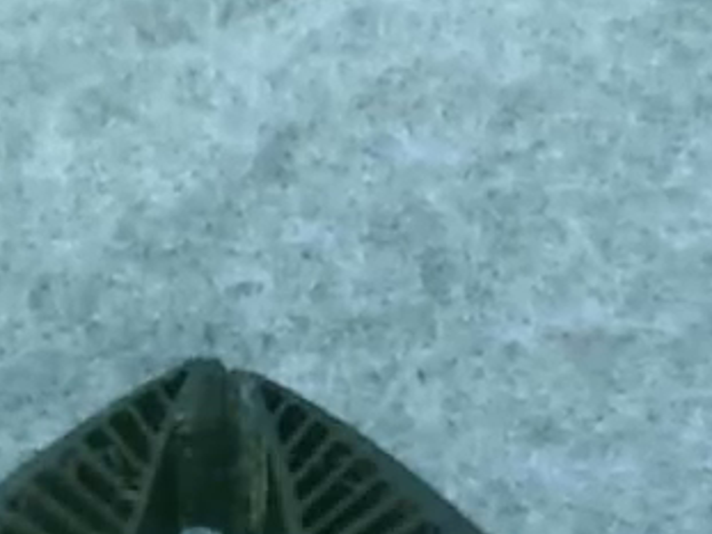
the point at (660, 289) camera depth ... 13.0cm.
the point at (323, 296) depth (from camera) ... 12.9cm.
depth separation the point at (408, 523) to the point at (415, 228) ... 2.9cm.
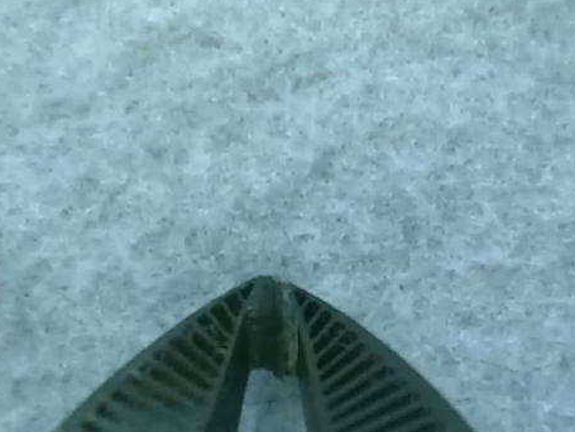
the point at (447, 154) camera depth ... 12.8cm.
the point at (77, 186) depth (from camera) ... 13.5cm.
